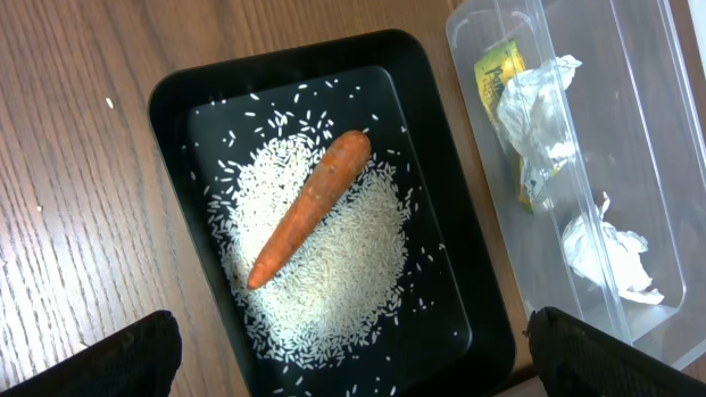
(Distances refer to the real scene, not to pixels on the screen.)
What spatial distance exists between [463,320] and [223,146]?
235 millimetres

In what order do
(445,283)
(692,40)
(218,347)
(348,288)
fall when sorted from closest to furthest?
(218,347) < (348,288) < (445,283) < (692,40)

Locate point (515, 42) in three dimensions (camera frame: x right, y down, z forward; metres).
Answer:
(0.111, -0.106, 0.251)

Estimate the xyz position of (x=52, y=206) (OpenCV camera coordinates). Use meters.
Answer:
(-0.181, 0.005, 0.219)

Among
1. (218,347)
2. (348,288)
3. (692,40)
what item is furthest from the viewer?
(692,40)

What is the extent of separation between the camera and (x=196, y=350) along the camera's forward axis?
0.799 feet

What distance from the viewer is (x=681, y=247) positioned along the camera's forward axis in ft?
0.997

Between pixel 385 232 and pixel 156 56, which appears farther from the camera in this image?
pixel 385 232

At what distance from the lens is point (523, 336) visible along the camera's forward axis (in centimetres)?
33.3

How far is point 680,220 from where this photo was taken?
0.299 metres

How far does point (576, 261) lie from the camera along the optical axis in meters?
0.259

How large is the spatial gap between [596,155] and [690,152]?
73 mm

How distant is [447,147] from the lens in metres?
0.275

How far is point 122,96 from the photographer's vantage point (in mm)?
234

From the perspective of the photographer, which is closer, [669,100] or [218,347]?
[218,347]

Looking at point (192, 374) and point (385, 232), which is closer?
point (192, 374)

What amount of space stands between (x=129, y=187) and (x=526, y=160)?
0.922 feet

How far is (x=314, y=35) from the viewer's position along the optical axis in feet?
0.915

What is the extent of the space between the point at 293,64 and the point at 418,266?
0.179m

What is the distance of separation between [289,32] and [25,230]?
211 millimetres

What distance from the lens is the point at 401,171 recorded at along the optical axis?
0.295 meters

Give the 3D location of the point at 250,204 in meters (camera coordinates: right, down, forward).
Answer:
(-0.070, 0.004, 0.254)

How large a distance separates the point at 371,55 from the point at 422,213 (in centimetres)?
12.9
